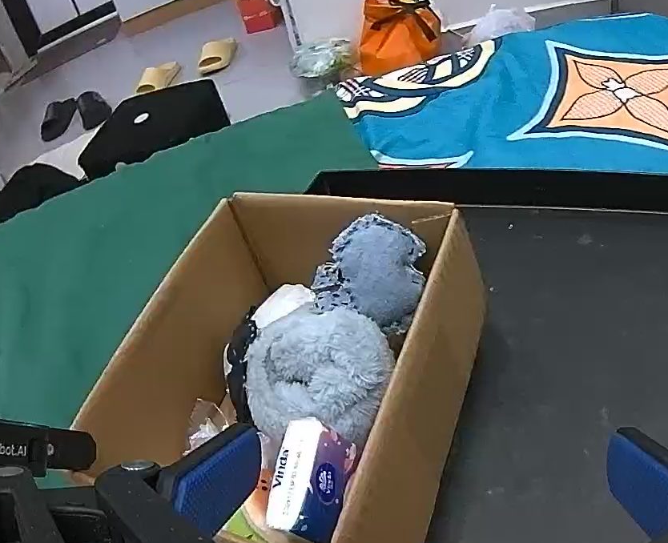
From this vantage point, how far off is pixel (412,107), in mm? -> 569mm
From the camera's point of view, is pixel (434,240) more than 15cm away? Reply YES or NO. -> YES
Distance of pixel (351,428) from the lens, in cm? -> 27.8cm
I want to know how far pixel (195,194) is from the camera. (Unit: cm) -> 57.8cm
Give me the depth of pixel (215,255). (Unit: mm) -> 362mm
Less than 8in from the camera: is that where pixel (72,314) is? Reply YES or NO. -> NO
